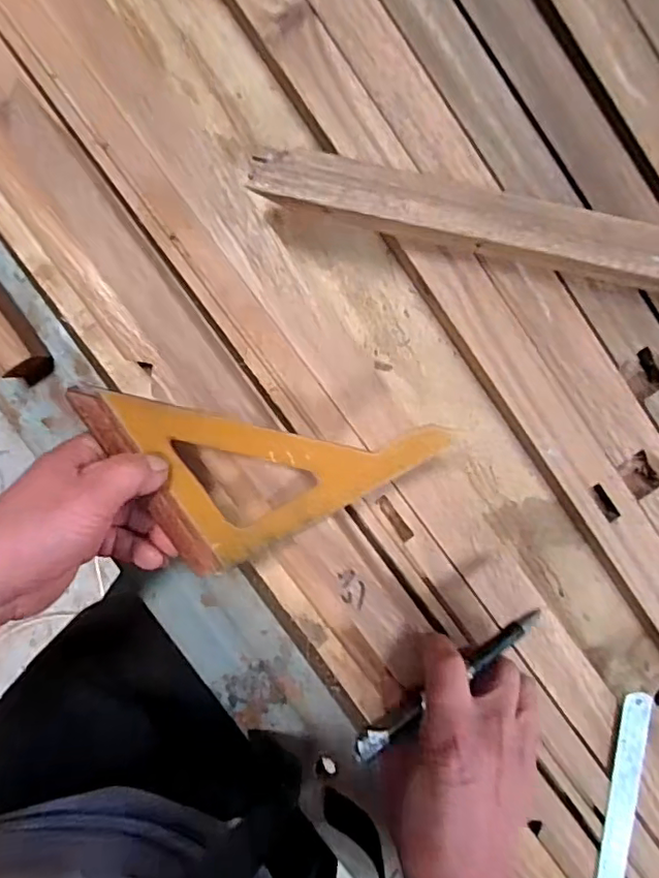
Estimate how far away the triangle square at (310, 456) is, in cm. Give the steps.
Edges: (67, 398), (450, 444)
Physical span parallel to the image plane ≈ 22.9 cm
Apparent span = √((450 − 67)² + (444 − 398)²) = 386 px
Focal length ≈ 580 px
Depth = focal length × physical span ÷ apparent span = 580 × 22.9 ÷ 386 = 34.4 cm
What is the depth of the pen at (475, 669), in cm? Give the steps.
Edges: (355, 756), (539, 609)
Physical span parallel to the image plane ≈ 14.1 cm
Apparent span = √((539 − 355)² + (756 − 609)²) = 236 px
Depth = focal length × physical span ÷ apparent span = 580 × 14.1 ÷ 236 = 34.7 cm
